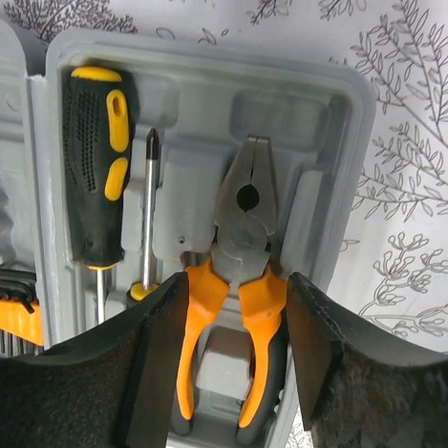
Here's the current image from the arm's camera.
Query: Which direction of camera yaw, right or left, would bring the black-and-yellow screwdriver seen at <97, 119> closer to the middle of the image?
Result: Left.
Query: Should I tell a person facing the camera to turn to their left from the black-and-yellow screwdriver seen at <97, 119> to find the orange-handled pliers seen at <246, 202>?
Result: Yes.
